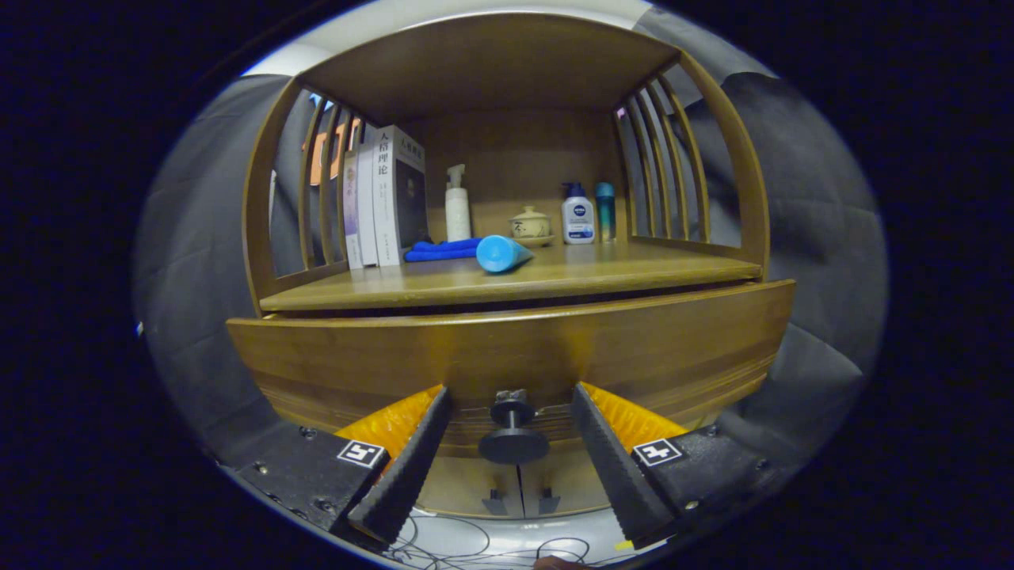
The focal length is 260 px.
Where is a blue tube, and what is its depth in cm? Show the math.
Position in the image: (501, 254)
Edges: (478, 262), (518, 243)
Size in pixels = √((518 - 478)² + (262 - 243)²) = 44 px
Physical size ≈ 3.5 cm
Distance from the camera = focal length · physical size / size in pixels = 260 · 3.5 / 44 = 20.7 cm
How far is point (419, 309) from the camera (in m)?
0.16
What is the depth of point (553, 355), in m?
0.14
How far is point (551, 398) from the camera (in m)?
0.15
